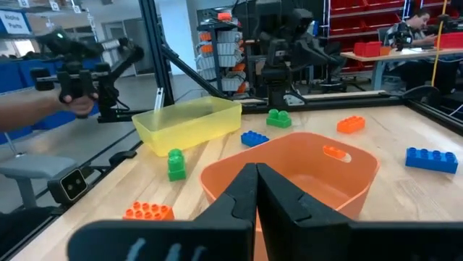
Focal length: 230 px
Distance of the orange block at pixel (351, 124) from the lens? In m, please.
approx. 0.537 metres
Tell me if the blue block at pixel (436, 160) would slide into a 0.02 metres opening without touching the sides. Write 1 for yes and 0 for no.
0
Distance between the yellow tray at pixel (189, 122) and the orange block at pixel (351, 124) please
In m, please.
approx. 0.375 metres
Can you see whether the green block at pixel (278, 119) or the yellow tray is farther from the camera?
the green block
